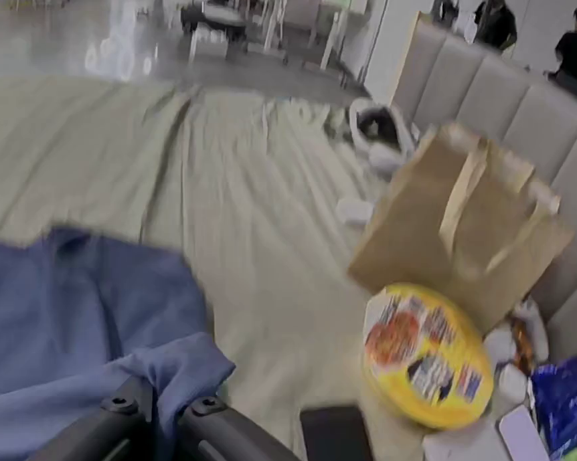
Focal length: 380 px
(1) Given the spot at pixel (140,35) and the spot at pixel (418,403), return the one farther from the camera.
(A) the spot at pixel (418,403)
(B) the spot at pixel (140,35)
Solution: (B) the spot at pixel (140,35)
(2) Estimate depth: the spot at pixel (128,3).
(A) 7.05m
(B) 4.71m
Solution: (B) 4.71m
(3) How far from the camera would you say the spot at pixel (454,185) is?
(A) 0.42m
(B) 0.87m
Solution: (A) 0.42m
